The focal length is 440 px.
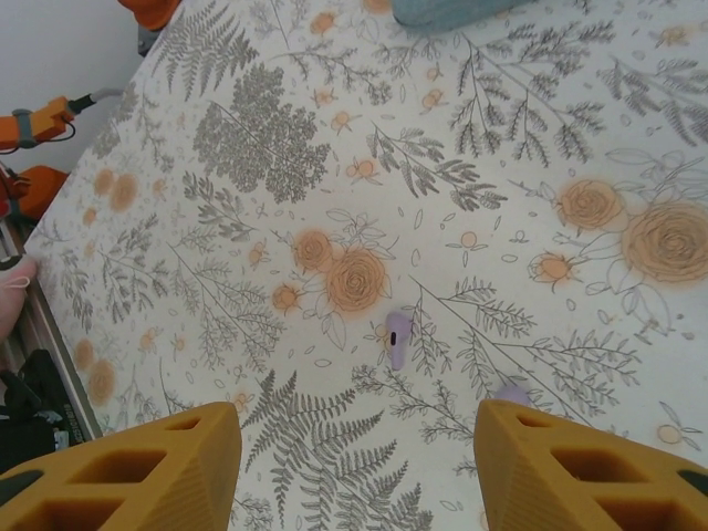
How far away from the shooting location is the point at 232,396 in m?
0.32

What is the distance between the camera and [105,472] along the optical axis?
70 mm

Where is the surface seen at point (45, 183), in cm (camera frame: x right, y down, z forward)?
(-39.3, -10.4, 54.9)

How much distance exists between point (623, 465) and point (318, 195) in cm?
27.0

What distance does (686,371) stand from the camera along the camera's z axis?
0.643 ft

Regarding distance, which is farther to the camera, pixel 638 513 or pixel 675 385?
pixel 675 385

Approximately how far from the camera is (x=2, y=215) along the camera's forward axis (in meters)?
0.54

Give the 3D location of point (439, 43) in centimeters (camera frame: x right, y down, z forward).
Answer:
(5.7, -14.9, 29.2)

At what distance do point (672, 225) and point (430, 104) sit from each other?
15.5 cm

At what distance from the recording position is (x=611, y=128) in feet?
0.76

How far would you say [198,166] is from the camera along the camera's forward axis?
384 millimetres

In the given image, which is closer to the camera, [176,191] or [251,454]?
[251,454]

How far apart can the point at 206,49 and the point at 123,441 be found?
1.404 ft

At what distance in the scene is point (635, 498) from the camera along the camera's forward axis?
0.06 metres

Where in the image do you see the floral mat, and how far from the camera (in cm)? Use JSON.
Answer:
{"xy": [267, 145], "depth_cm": 34.9}

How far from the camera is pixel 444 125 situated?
278 mm

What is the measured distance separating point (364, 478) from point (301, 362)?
0.08 metres

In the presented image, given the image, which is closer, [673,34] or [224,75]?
[673,34]

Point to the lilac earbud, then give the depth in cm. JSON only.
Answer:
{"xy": [397, 335], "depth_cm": 25.2}
